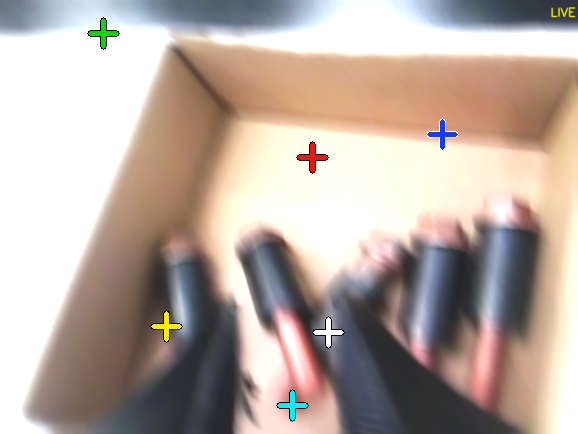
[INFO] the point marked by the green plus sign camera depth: 11.8 inches
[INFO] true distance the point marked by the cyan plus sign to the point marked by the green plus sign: 9.8 inches
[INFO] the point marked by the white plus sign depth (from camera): 7.1 inches
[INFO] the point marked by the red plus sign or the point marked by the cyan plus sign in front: The point marked by the cyan plus sign
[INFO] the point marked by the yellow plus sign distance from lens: 8.4 inches
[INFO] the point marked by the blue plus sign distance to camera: 8.1 inches
